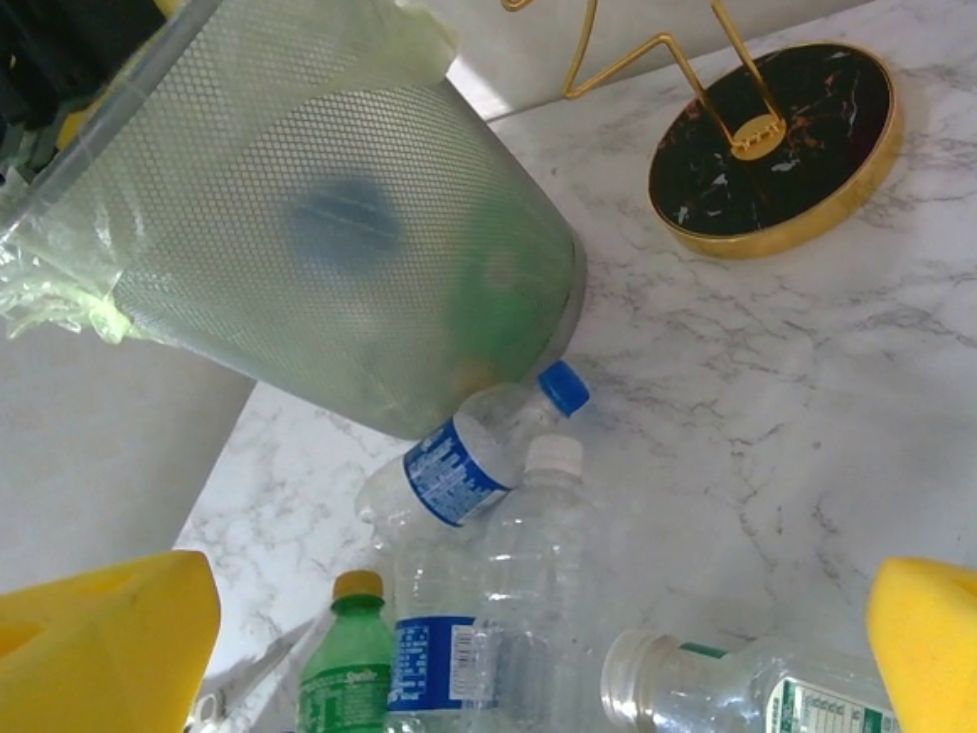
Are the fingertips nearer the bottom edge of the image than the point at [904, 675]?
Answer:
no
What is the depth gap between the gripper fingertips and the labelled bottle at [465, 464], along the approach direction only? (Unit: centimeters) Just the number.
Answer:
24.4
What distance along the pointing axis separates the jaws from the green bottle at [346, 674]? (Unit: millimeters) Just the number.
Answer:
170
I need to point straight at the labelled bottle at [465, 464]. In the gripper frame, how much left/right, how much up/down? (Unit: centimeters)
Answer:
4.5 left and 15.4 down
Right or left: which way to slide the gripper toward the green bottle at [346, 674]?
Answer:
left
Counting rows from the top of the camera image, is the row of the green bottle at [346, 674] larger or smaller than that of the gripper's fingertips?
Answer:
larger
